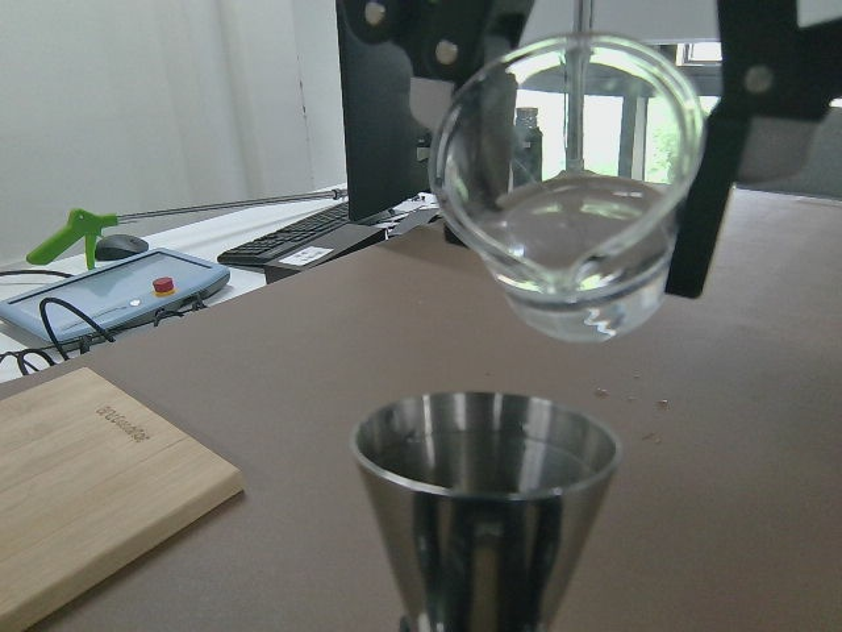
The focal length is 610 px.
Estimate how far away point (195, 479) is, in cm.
40.2
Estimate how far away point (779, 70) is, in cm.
10.4
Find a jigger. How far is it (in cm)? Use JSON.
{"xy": [487, 483], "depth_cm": 12.4}
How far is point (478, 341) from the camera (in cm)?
59.8
